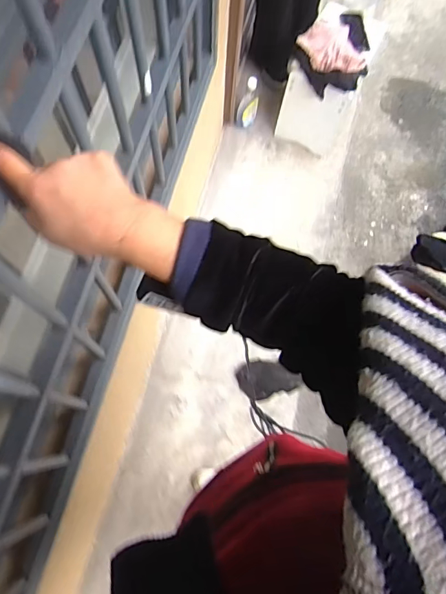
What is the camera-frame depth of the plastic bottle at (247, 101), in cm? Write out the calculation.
Opposite edges: (254, 75), (243, 127)
Physical size across the view: about 20.6 cm
Apparent size = sqrt((254 - 243)^2 + (127 - 75)^2) = 53 px
Focal length: about 440 px
Depth = focal length * physical size / apparent size = 440 * 20.6 / 53 = 171.0 cm
